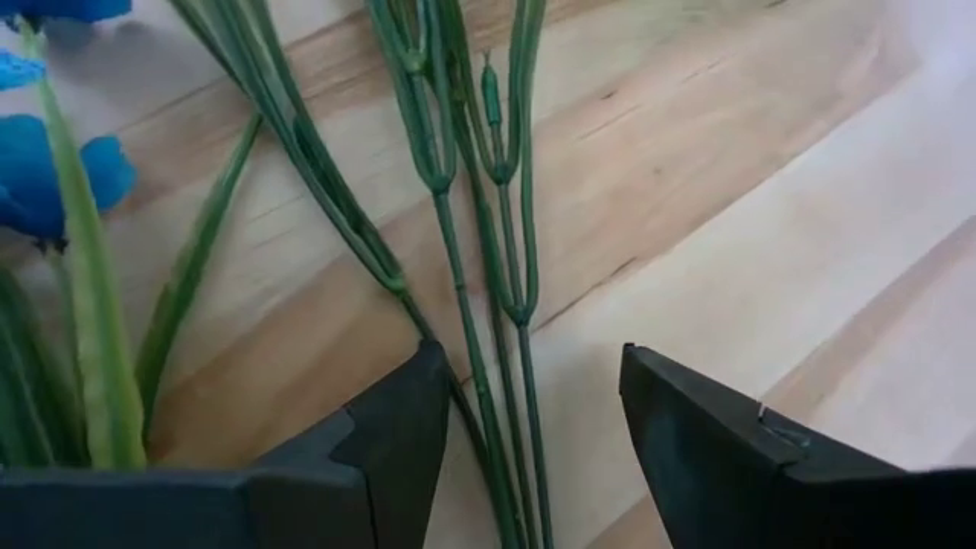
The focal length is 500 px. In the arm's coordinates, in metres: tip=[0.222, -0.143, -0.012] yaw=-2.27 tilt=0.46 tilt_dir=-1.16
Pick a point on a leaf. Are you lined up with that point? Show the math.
Leaf: at (177, 295)
Going straight down, the gripper lands at: (534, 363)
Offset right in the picture ≈ -0.075 m
Offset up in the picture ≈ 0.015 m
Picture right, in the arm's axes = (cos(yaw), sin(yaw)) = (cos(-2.27), sin(-2.27)) = (-0.644, -0.765)
Picture up, in the arm's axes = (-sin(yaw), cos(yaw)) = (0.765, -0.644)
Move = offset right × picture right + offset up × picture up = -0.075 × (-0.644, -0.765) + 0.015 × (0.765, -0.644) = (0.060, 0.048) m
Goal = tip + move = (0.222, -0.143) + (0.060, 0.048) = (0.282, -0.095) m
Distance to move = √(0.060² + 0.048²) = 0.077 m
Lined up (within 0.02 m)? 0.077 ≥ 0.02, so no
